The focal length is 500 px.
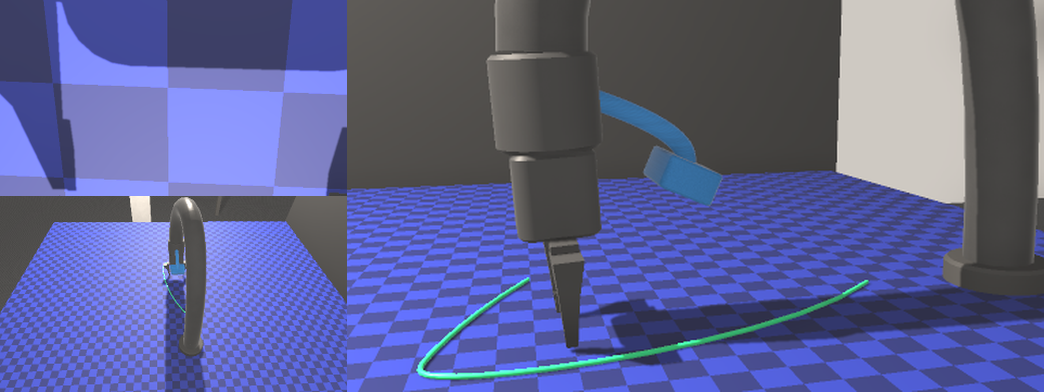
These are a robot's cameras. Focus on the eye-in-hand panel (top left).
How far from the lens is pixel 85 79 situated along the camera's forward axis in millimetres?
110

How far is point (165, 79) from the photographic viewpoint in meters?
0.11

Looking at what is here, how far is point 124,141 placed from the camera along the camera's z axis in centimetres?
11.7

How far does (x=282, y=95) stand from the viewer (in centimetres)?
10.7

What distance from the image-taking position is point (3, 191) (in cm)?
12.7

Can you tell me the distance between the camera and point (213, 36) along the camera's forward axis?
103 mm

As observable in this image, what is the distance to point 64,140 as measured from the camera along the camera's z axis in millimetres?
118

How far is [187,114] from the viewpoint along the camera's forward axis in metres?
0.11

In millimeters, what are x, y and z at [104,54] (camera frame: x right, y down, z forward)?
(-15, -9, 107)

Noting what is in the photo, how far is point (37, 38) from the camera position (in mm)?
107
